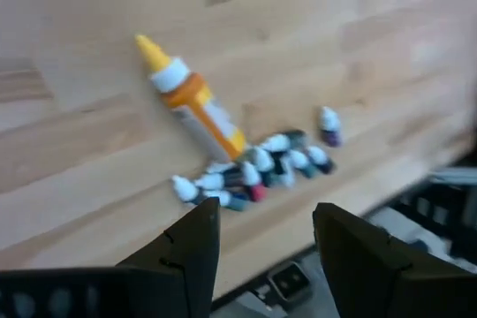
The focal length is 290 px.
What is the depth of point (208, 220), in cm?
8.4
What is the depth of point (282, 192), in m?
0.338
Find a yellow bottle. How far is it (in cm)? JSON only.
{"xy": [190, 100], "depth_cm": 21.3}
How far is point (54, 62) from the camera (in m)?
0.193
